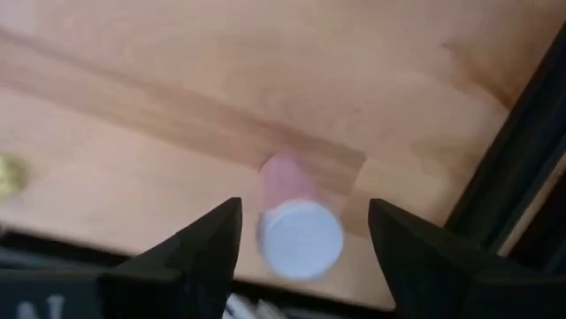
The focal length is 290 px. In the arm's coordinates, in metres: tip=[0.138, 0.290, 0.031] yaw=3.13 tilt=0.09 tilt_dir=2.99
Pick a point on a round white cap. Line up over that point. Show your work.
Round white cap: at (299, 235)
Going straight down, the gripper lands at: (310, 208)
Offset right in the image ≈ -0.006 m
Offset up in the image ≈ 0.002 m
Image right, in the arm's axes = (cos(yaw), sin(yaw)) = (cos(3.13), sin(3.13)) = (-1.000, 0.012)
Image up, in the arm's axes = (-sin(yaw), cos(yaw)) = (-0.012, -1.000)
Move = offset right · image right + offset up · image up = -0.006 · (-1.000, 0.012) + 0.002 · (-0.012, -1.000) = (0.006, -0.002) m
New position = tip + move = (0.138, 0.290) + (0.006, -0.002) = (0.144, 0.288) m
Length of the move = √(0.006² + (-0.002)²) = 0.006 m
Lined up already (within 0.02 m)? 0.006 < 0.02, so yes
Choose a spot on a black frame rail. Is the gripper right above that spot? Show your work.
Black frame rail: at (509, 177)
Going straight down, the gripper lands at: (310, 208)
Offset right in the image ≈ 0.114 m
Offset up in the image ≈ -0.007 m, after correcting for the viewing angle (in raw pixels, the point is above the landing spot)
Image right, in the arm's axes = (cos(yaw), sin(yaw)) = (cos(3.13), sin(3.13)) = (-1.000, 0.012)
Image up, in the arm's axes = (-sin(yaw), cos(yaw)) = (-0.012, -1.000)
Move = offset right · image right + offset up · image up = 0.114 · (-1.000, 0.012) + (-0.007) · (-0.012, -1.000) = (-0.114, 0.008) m
New position = tip + move = (0.138, 0.290) + (-0.114, 0.008) = (0.024, 0.298) m
Length of the move = √((-0.114)² + 0.008²) = 0.114 m
Lined up (within 0.02 m)? 0.114 ≥ 0.02, so no
